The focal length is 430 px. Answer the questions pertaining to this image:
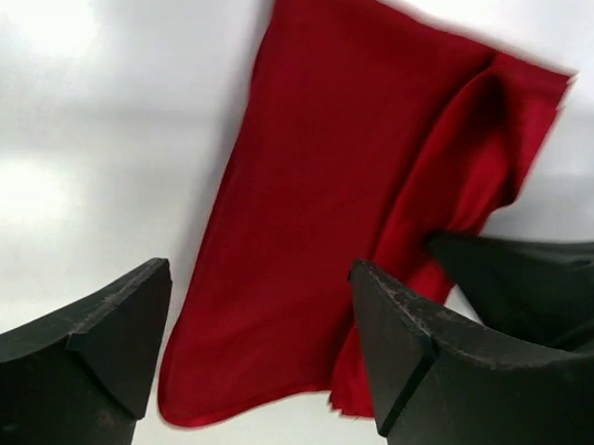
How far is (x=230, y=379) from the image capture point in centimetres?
26.1

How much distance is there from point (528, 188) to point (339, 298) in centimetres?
13.9

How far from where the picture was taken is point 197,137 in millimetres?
201

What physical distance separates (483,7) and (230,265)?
0.603 ft

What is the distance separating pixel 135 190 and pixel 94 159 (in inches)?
0.90

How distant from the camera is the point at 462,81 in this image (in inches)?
9.07

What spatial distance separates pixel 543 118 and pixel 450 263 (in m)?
0.097

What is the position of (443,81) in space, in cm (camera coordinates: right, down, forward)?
(7.6, -7.4, 22.7)

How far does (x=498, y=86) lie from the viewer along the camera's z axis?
23.3cm

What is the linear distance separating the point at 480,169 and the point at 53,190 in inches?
8.95

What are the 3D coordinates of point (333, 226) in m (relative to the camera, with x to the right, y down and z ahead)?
(0.020, 0.002, 0.244)

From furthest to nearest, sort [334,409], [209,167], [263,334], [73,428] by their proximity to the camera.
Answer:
[334,409] > [263,334] > [209,167] > [73,428]

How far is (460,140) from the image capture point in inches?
9.67

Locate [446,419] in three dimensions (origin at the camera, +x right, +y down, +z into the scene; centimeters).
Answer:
(2.3, 3.1, 6.9)

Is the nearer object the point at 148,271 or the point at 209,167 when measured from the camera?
the point at 148,271

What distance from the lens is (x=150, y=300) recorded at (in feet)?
0.404

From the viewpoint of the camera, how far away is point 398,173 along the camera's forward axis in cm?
24.3

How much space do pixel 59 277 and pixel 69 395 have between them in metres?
0.154

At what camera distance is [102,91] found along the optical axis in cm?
18.1

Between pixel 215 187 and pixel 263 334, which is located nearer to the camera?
pixel 215 187

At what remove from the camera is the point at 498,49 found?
0.230 metres

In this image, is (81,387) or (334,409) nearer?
(81,387)

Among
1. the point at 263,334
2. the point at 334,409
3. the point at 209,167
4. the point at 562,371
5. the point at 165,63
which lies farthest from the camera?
the point at 334,409
